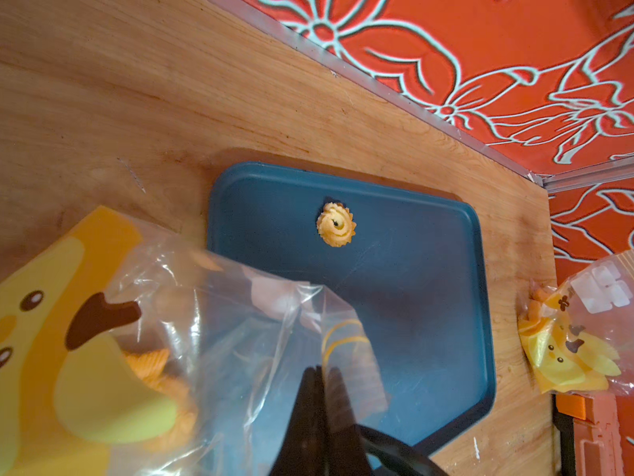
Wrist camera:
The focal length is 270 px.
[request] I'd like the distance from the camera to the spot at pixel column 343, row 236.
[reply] 10.0 inches
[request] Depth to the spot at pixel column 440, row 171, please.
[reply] 14.7 inches
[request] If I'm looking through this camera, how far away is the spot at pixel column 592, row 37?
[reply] 10.9 inches
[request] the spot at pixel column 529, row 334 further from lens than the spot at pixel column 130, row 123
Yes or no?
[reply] Yes
